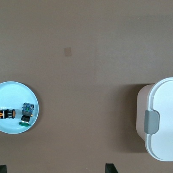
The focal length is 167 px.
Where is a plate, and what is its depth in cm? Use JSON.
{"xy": [11, 91], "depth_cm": 58.3}
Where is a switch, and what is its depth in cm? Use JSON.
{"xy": [4, 114], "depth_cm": 55.7}
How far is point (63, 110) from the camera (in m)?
0.596
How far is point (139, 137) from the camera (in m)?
0.613
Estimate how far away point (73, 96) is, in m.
0.589
